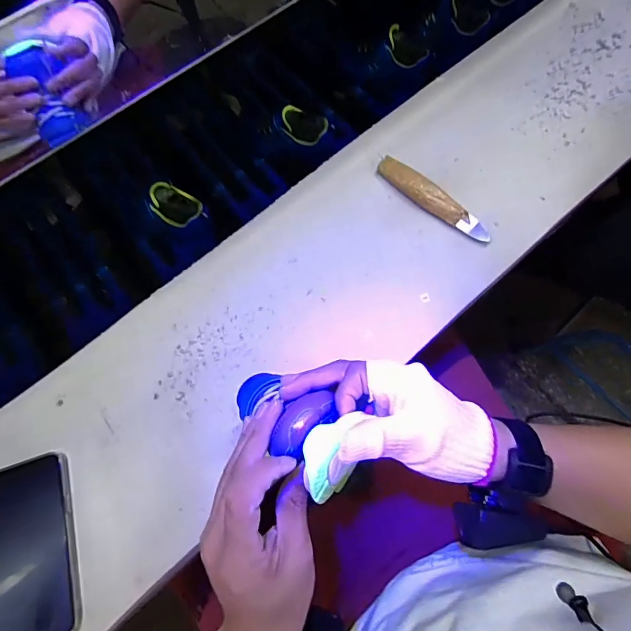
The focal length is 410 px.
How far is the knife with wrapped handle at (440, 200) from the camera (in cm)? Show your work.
Opposite edges: (380, 159), (489, 242)
Actual size ~ 17.0 cm
Size in pixels = sqrt((489 - 380)**2 + (242 - 159)**2) = 137 px
Distance from the camera = focal length * actual size / size in pixels = 410 * 17.0 / 137 = 50.9 cm
